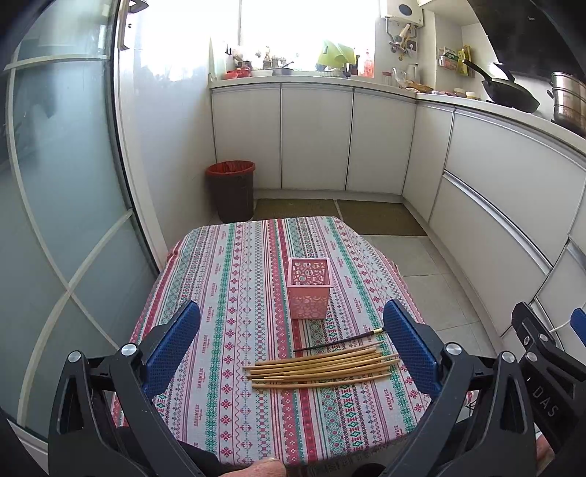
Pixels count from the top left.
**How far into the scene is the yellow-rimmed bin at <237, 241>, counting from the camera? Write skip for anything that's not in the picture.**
skip

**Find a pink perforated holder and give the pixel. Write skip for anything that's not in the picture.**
<308, 287>

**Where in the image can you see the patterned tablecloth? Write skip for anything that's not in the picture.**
<234, 294>

